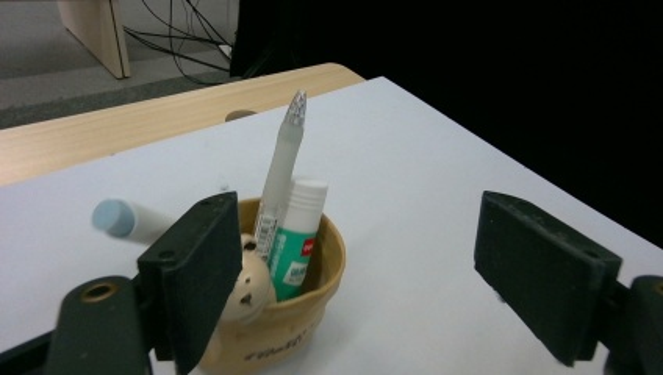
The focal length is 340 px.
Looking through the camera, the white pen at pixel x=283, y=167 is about 16.3 centimeters away.
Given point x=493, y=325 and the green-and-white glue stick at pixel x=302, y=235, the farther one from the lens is point x=493, y=325.
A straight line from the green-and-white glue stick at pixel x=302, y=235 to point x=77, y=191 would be 19.8 centimeters long.
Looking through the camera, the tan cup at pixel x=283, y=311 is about 15.2 centimeters away.
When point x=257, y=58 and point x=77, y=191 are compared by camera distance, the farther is point x=257, y=58.
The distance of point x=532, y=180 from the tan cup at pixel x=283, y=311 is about 39.1 centimeters.
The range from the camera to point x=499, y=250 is 8.7 centimeters.
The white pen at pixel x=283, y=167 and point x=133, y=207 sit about 6.9 centimeters from each other.
